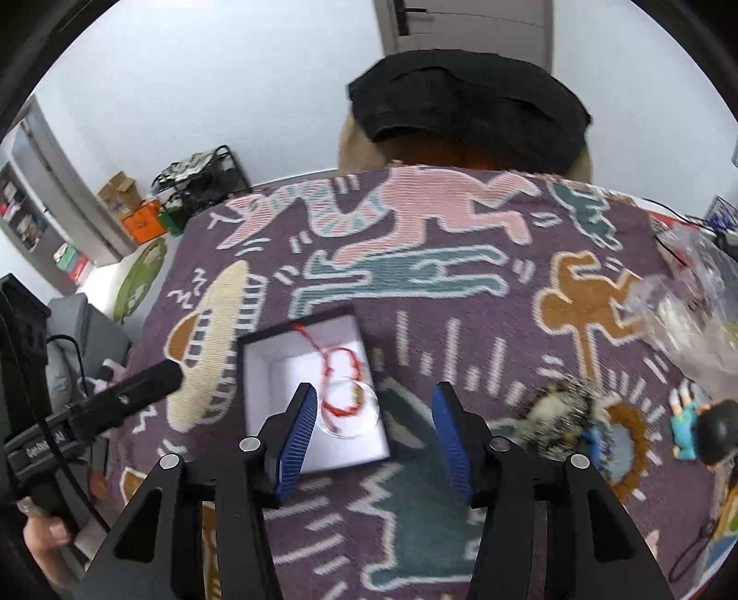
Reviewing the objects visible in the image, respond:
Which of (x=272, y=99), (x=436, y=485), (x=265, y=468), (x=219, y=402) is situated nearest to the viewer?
(x=265, y=468)

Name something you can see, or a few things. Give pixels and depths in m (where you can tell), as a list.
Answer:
- thin silver bangle (365, 416)
- chair (466, 97): 0.385 m
- clear plastic bag (683, 319)
- red cord bracelet (339, 369)

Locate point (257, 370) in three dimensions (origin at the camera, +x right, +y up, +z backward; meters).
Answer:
(-0.101, -0.046, -0.229)

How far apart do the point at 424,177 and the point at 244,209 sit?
0.27 meters

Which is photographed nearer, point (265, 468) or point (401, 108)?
point (265, 468)

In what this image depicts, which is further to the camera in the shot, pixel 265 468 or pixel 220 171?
pixel 220 171

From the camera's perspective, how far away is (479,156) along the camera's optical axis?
495 millimetres

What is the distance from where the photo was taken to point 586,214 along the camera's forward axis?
29.1 cm

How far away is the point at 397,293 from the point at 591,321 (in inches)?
8.08

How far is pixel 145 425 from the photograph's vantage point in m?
0.24

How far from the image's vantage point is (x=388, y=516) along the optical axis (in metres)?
0.18

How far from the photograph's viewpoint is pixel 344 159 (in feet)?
1.65

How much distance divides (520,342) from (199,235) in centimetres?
47.6

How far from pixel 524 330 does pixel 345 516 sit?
0.733 feet

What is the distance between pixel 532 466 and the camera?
2.59 inches

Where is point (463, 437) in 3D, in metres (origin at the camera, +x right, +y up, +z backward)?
(0.030, -0.039, -0.084)

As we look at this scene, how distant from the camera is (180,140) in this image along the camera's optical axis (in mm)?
1255

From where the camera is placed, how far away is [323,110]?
123.6 cm
